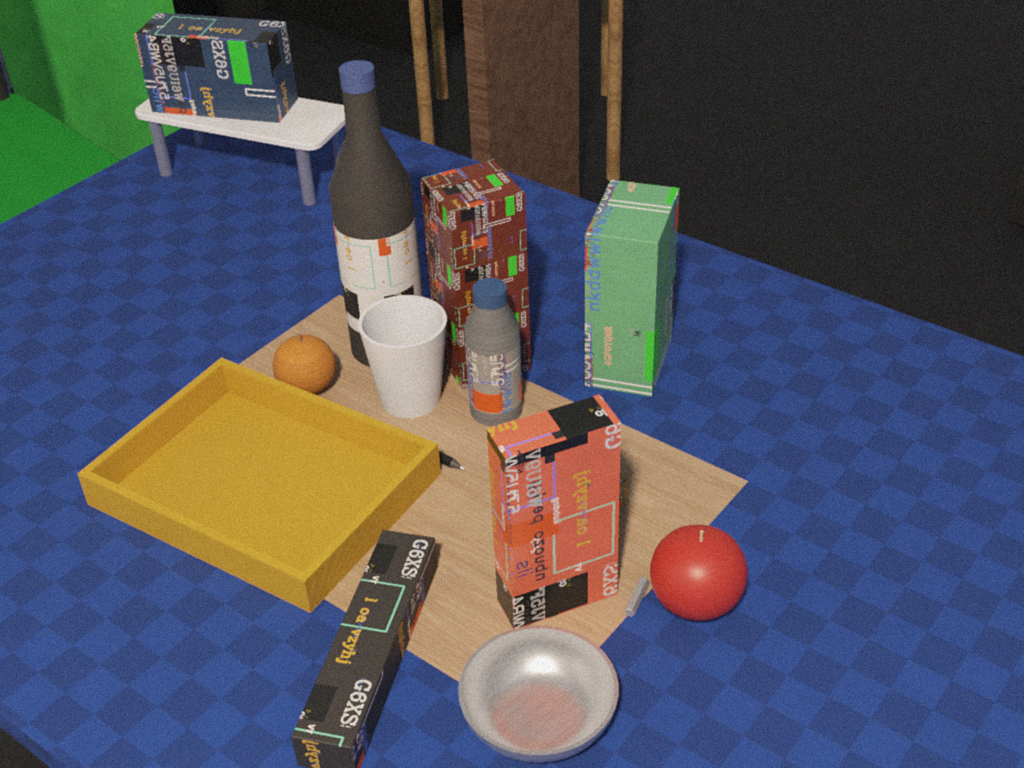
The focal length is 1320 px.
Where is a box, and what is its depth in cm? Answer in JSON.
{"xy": [555, 509], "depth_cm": 97.2}
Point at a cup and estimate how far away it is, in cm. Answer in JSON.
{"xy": [407, 366], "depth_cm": 118.9}
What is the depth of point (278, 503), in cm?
115.2
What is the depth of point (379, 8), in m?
3.211
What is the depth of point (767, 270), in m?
1.407
